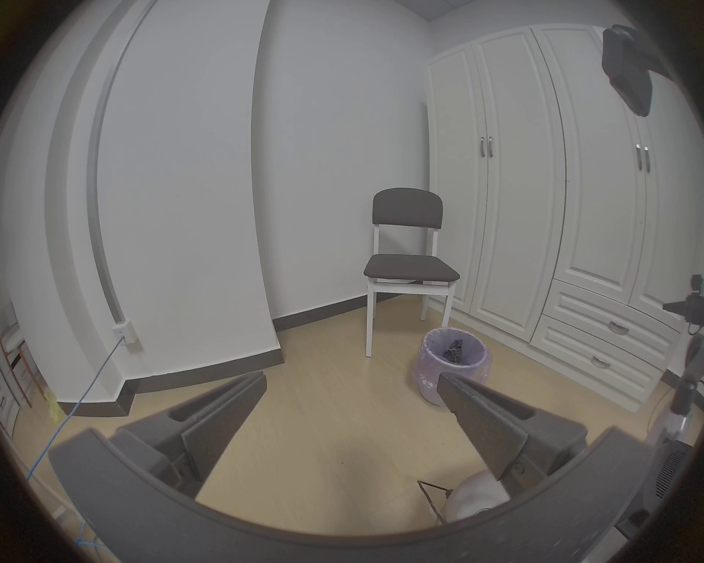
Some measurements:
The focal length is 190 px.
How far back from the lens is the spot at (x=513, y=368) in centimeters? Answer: 70.9 cm
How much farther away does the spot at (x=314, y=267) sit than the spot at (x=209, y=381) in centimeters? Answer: 41.8 cm
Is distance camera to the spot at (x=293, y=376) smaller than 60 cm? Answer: no
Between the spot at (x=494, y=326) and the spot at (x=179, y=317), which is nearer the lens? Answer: the spot at (x=179, y=317)
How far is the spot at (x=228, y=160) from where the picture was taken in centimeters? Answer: 50.9 cm
